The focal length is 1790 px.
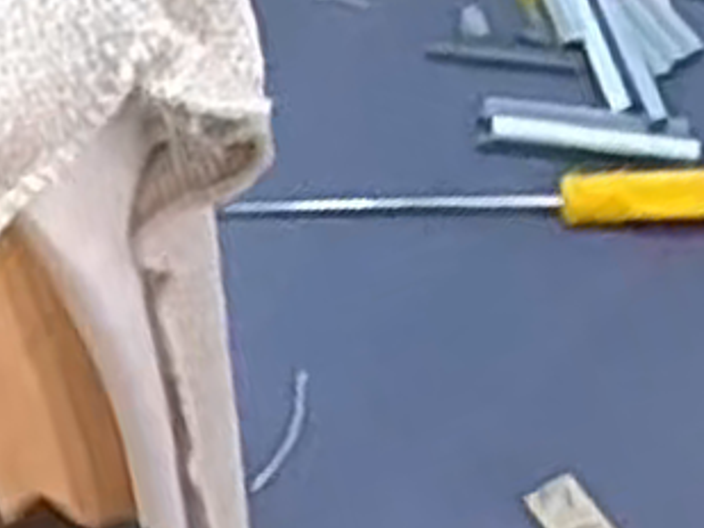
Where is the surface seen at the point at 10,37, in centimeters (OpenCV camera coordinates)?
(-6.9, -4.6, 35.8)

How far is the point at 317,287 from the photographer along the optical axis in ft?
2.776

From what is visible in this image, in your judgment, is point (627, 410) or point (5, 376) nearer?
point (5, 376)

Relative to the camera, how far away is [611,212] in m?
0.875

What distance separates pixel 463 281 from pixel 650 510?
0.446ft

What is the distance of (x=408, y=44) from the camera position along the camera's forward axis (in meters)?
0.947

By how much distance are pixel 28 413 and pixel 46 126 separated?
0.101 metres

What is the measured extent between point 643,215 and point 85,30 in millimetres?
549

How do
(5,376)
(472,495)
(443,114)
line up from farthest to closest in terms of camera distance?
(443,114)
(472,495)
(5,376)

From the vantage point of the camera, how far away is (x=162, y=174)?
41.4 cm

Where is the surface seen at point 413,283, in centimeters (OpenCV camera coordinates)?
(2.9, 0.9, 85.4)

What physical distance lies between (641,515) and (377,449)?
0.118 metres

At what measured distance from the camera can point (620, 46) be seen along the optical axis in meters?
0.938

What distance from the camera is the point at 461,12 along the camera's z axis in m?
0.953

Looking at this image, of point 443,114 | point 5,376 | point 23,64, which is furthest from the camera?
point 443,114

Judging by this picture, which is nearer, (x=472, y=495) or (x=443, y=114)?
(x=472, y=495)

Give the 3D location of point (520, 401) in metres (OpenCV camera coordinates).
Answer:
(0.076, 0.063, 0.832)

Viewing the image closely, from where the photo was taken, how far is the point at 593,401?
83.3 centimetres

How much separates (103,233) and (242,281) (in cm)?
44.3

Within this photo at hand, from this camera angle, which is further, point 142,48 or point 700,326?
point 700,326

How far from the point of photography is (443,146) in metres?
0.912

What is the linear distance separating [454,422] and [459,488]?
0.031 m

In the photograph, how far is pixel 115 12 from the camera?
0.364 meters
